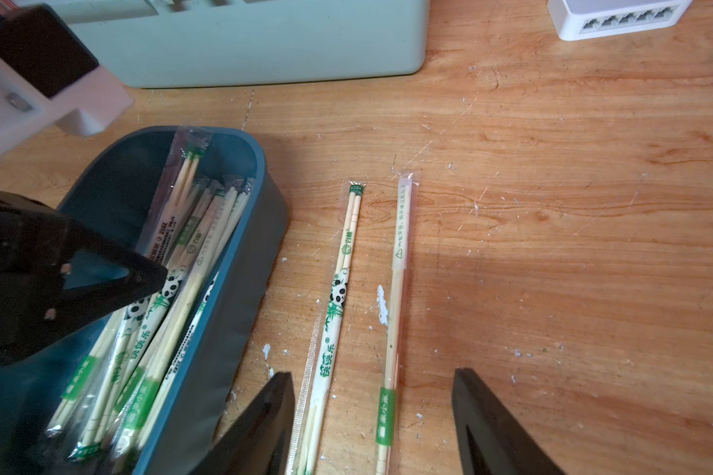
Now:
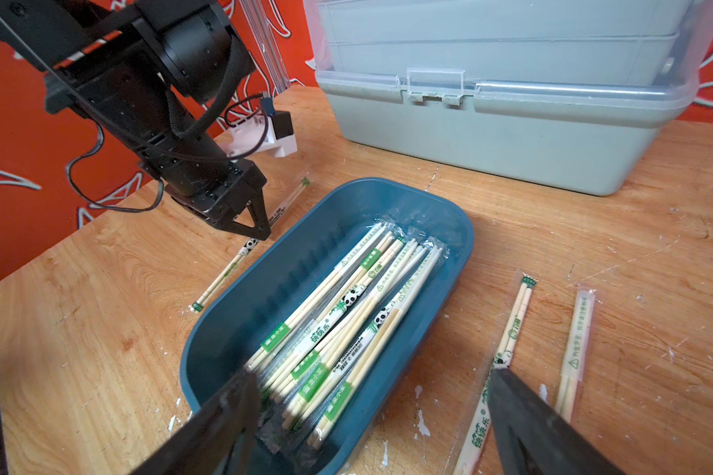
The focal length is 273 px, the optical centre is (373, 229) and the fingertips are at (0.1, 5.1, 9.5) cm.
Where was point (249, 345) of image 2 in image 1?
[47, 404]
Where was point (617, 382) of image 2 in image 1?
[438, 253]
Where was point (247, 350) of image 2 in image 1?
[45, 411]
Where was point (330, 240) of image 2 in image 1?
[130, 231]
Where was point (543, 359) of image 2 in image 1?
[377, 261]
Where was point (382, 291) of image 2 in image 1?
[204, 263]
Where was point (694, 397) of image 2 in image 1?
[493, 238]
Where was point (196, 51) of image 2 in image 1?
out of view
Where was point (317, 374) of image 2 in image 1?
[141, 393]
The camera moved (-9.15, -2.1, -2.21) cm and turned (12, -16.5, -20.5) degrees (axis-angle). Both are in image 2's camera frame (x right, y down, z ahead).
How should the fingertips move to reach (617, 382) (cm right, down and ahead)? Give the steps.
Same point in image 1: (438, 253)
Lens distortion: small
With the camera's turn undone = (438, 253) rotated by (-12, 16.5, 20.5) degrees = (508, 359)
Parallax in x = 508 - 617 = -109 px
Pixels from centre = 508 - 373 = 135 px
Depth = (focal length · move right - pixels from centre · move ahead) / parallax = (273 · (-9.15) - 135 · (-2.21)) / (-109) = (-2497.95 - (-298.35)) / (-109) = -2199.6 / (-109) = 20.2 cm
Right of the camera ≈ 18.2 cm
Down from the camera ≈ 10.6 cm
From the fingertips = (right, down, depth) - fingertips = (18.2, 10.6, 20.2) - (0.1, 5.1, 9.5) = (18.1, 5.5, 10.7) cm
Between the fingers? no
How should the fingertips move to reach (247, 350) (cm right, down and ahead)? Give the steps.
Same point in image 1: (45, 411)
Lens distortion: small
With the camera's turn undone = (45, 411) rotated by (-12, 16.5, 20.5) degrees = (129, 338)
Parallax in x = 129 - 247 = -118 px
Pixels from centre = 129 - 373 = -244 px
Depth = (focal length · move right - pixels from centre · move ahead) / parallax = (273 · (-9.15) - (-244) · (-2.21)) / (-118) = (-2497.95 - 539.24) / (-118) = -3037.19 / (-118) = 25.7 cm
Right of the camera ≈ -11.9 cm
Down from the camera ≈ 10.7 cm
From the fingertips = (right, down, depth) - fingertips = (-11.9, 10.7, 25.7) - (0.1, 5.1, 9.5) = (-12.0, 5.6, 16.2) cm
Between the fingers? no
